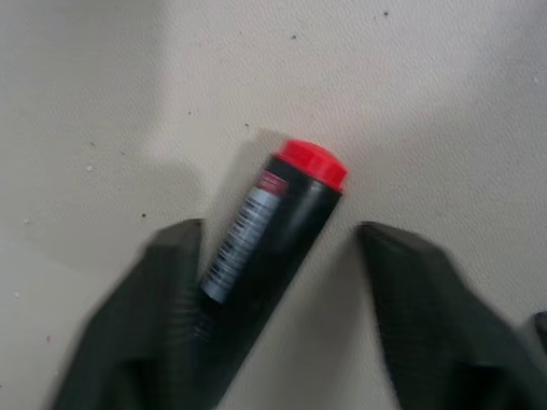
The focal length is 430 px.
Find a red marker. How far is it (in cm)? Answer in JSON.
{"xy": [312, 161], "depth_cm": 8.7}
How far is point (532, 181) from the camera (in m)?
0.095
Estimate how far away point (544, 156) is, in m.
0.094
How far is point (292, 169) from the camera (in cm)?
8.8
